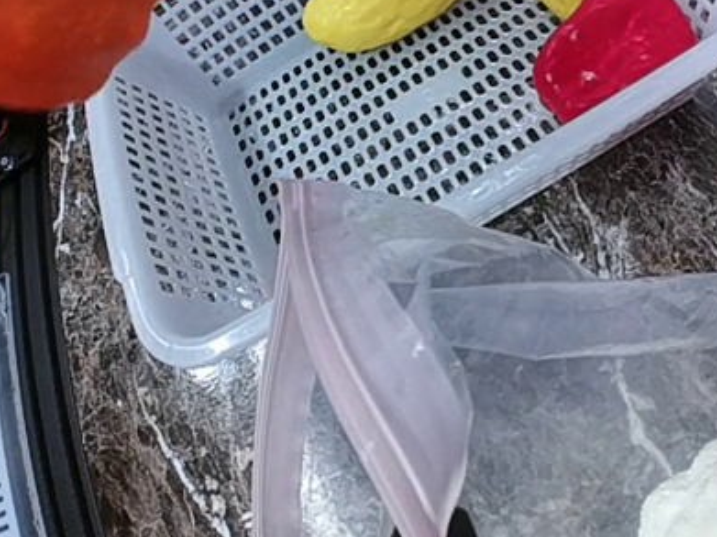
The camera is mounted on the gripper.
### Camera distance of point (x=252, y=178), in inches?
~16.0 in

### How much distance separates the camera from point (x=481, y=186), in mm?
~236 mm

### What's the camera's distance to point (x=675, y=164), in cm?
~31.0 cm

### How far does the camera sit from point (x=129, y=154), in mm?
~331 mm

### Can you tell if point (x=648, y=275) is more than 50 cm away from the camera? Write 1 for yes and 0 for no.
0

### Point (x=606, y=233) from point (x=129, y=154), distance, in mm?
~263 mm

